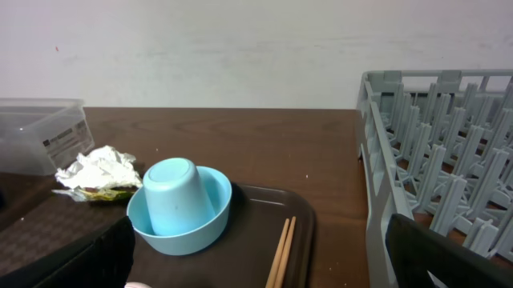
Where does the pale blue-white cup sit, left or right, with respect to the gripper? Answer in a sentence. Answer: Horizontally, the pale blue-white cup is offset from the gripper to the left.
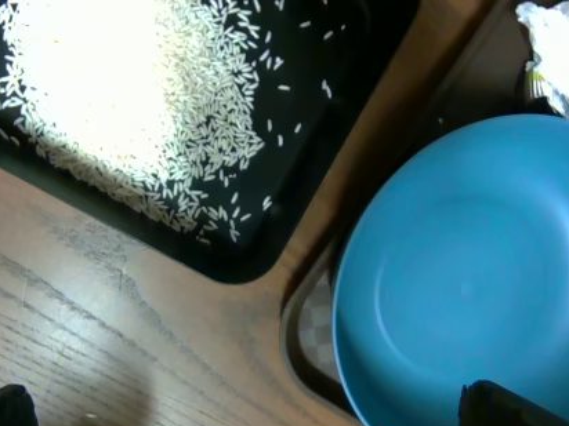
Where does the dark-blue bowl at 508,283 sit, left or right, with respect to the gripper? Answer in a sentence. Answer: Horizontally, the dark-blue bowl is offset from the gripper to the right.
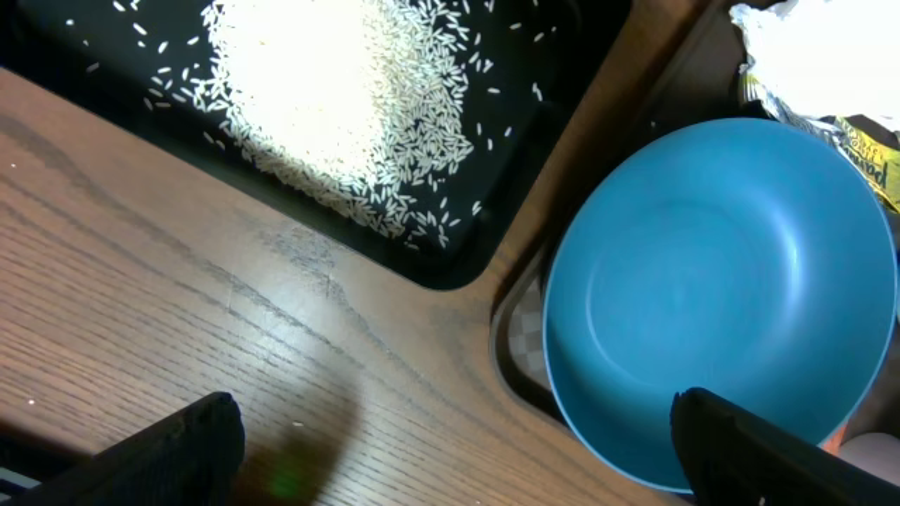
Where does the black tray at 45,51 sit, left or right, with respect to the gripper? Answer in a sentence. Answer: Horizontally, the black tray at 45,51 is offset from the gripper to the left.
